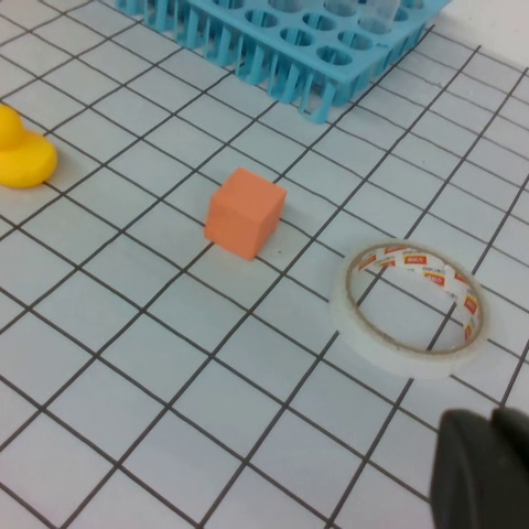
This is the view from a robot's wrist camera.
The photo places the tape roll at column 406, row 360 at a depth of 380 millimetres.
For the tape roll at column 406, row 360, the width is 92 millimetres.
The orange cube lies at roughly 402 millimetres from the camera.
